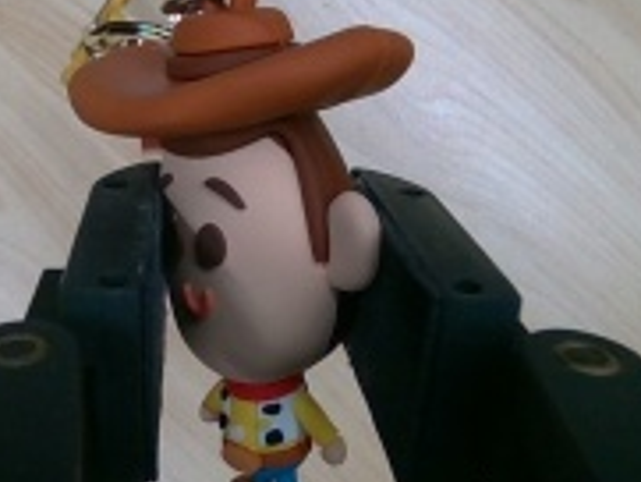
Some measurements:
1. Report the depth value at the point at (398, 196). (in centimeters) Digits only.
10.3
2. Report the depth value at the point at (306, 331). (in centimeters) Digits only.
9.9
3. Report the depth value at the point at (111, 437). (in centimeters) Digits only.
8.0
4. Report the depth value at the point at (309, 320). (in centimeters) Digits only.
9.9
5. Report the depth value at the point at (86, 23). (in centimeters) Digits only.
28.9
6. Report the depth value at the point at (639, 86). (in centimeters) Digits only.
35.2
